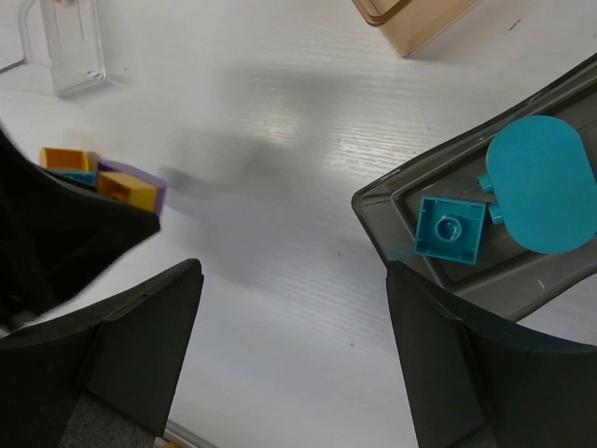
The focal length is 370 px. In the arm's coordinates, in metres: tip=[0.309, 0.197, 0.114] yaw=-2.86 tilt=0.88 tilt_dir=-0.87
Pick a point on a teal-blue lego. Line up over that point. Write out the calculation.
Teal-blue lego: at (451, 223)
Spot straight below the gripper: (365, 239)
Error right in the picture: about 0.053 m
Error up in the picture: about 0.015 m
Picture right, in the arm's axes = (cos(yaw), sin(yaw)) = (cos(-2.86), sin(-2.86)) = (-0.961, -0.278)
Picture up, in the arm's axes = (-sin(yaw), cos(yaw)) = (0.278, -0.961)
Move = error right * picture right + error up * picture up = 0.053 * (-0.961, -0.278) + 0.015 * (0.278, -0.961) = (-0.047, -0.029) m
Goal = tip + move = (0.309, 0.197) + (-0.047, -0.029) = (0.262, 0.168) m
Length of the move = sqrt((-0.047)^2 + (-0.029)^2) = 0.055 m
Lined up to begin with (within 0.02 m)? 0.055 >= 0.02, so no
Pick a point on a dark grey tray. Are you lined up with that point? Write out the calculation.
Dark grey tray: at (513, 280)
Spot straight below the gripper: (365, 239)
Error right in the picture: about 0.086 m
Error up in the picture: about -0.017 m
Picture right, in the arm's axes = (cos(yaw), sin(yaw)) = (cos(-2.86), sin(-2.86)) = (-0.961, -0.278)
Picture up, in the arm's axes = (-sin(yaw), cos(yaw)) = (0.278, -0.961)
Move = error right * picture right + error up * picture up = 0.086 * (-0.961, -0.278) + (-0.017) * (0.278, -0.961) = (-0.087, -0.008) m
Goal = tip + move = (0.309, 0.197) + (-0.087, -0.008) = (0.222, 0.189) m
Length of the move = sqrt((-0.087)^2 + (-0.008)^2) = 0.087 m
Lined up (within 0.02 m)? 0.087 >= 0.02, so no
